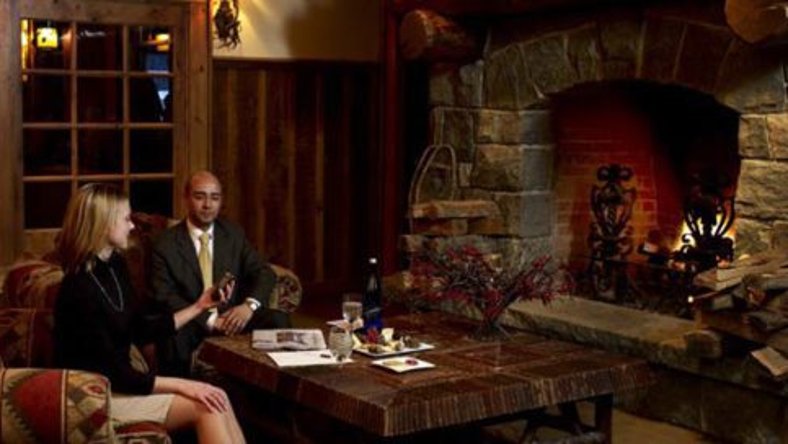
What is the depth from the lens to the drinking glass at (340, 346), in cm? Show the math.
Opposite edges: (340, 326), (340, 362)
True span across the view ~ 10.9 cm
Span in the image = 362 - 326 = 36 px
Focal length ~ 1270 px
Depth = focal length * true span / span in the image = 1270 * 10.9 / 36 = 384.5 cm
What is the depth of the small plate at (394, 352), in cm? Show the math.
Opposite edges: (353, 352), (434, 346)
True span across the view ~ 25.7 cm
Span in the image = sqrt((434 - 353)**2 + (352 - 346)**2) = 81 px
Depth = focal length * true span / span in the image = 1270 * 25.7 / 81 = 403.0 cm
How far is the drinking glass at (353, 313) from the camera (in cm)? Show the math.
Opposite edges: (352, 293), (353, 329)
True span across the view ~ 11.7 cm
Span in the image = sqrt((353 - 352)**2 + (329 - 293)**2) = 36 px
Depth = focal length * true span / span in the image = 1270 * 11.7 / 36 = 412.8 cm
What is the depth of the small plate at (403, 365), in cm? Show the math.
Opposite edges: (370, 362), (435, 366)
True span across the view ~ 19.6 cm
Span in the image = sqrt((435 - 370)**2 + (366 - 362)**2) = 65 px
Depth = focal length * true span / span in the image = 1270 * 19.6 / 65 = 383.0 cm
